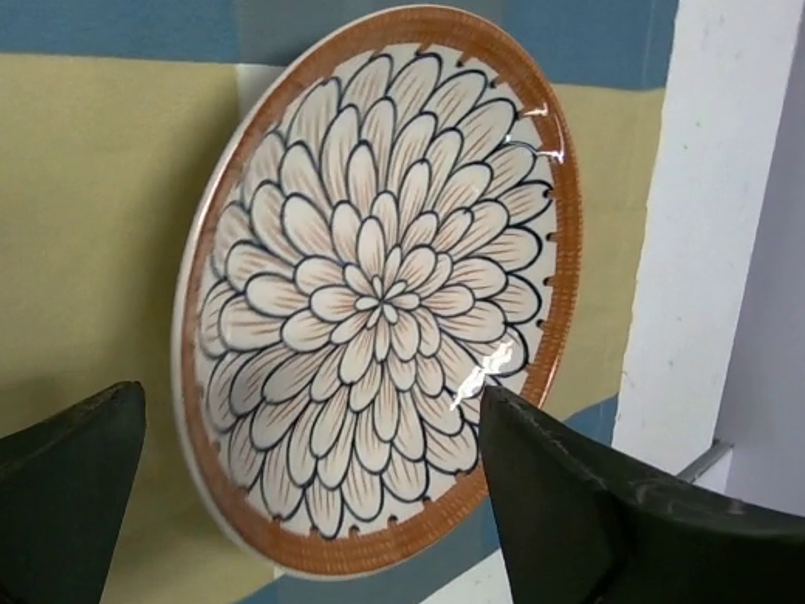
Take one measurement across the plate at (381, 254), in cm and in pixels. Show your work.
Actual span ≈ 19.7 cm
Opposite edges: (280, 565), (472, 15)
Apparent span = √((472 - 280)² + (565 - 15)²) = 583 px
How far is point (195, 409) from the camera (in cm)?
17.3
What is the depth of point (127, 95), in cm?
16.8
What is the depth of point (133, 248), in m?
0.179
